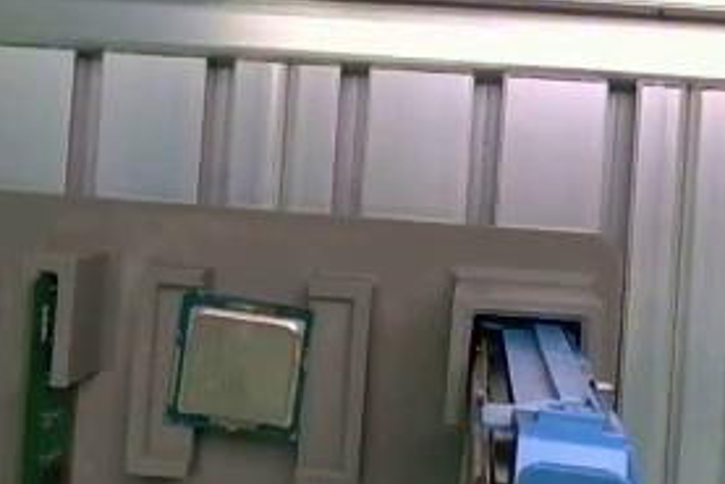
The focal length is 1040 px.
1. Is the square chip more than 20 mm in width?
Yep.
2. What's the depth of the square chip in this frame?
Approx. 281 mm.
